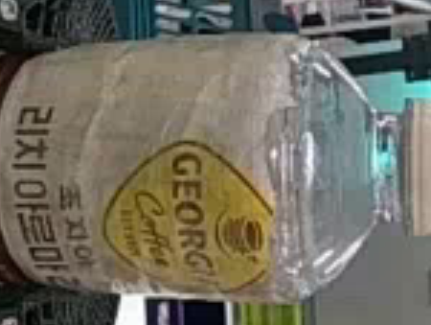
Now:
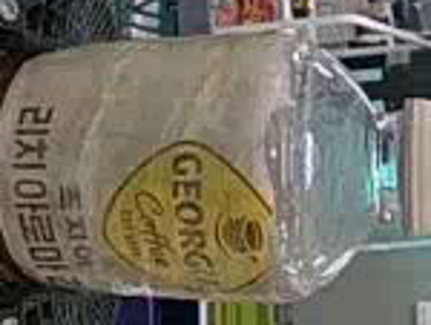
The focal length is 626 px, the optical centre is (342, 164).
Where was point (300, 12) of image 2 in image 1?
out of view
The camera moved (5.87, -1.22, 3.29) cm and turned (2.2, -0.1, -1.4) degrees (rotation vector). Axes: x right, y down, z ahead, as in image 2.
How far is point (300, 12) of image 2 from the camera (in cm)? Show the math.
Same point in image 1: out of view, so can't triangulate
Estimated depth: about 143.6 cm
